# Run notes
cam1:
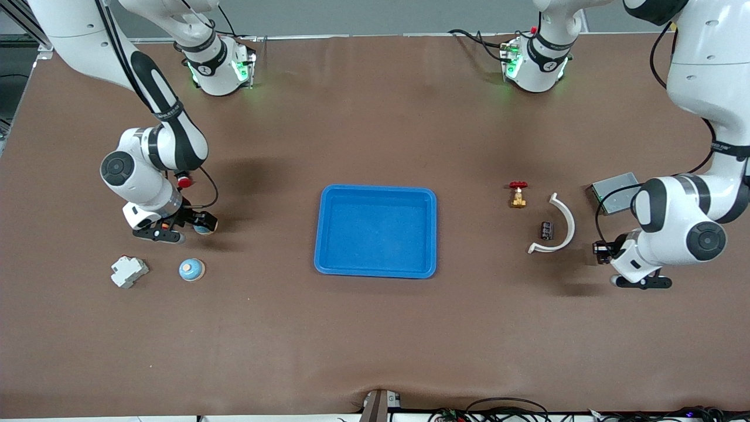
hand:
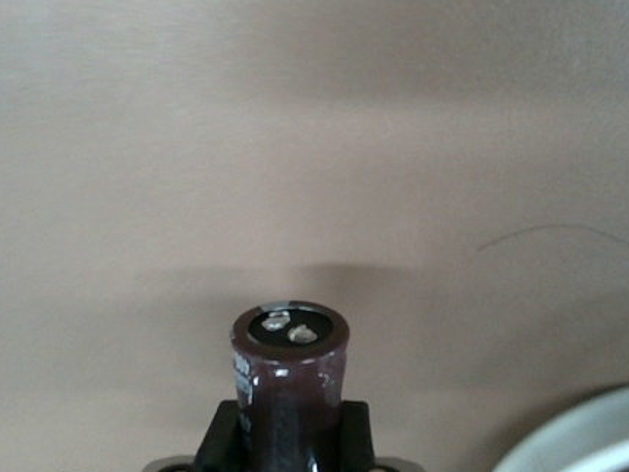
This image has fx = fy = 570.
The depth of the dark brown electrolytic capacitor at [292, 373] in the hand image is 13.1 cm.
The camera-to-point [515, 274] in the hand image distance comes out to 17.9 cm.
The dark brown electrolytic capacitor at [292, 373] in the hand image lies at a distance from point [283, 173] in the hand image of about 6.7 cm.
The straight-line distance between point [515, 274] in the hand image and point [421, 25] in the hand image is 8.2 cm.
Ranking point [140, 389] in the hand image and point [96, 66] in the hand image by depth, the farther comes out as point [140, 389] in the hand image.
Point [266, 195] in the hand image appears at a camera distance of 17.7 cm.
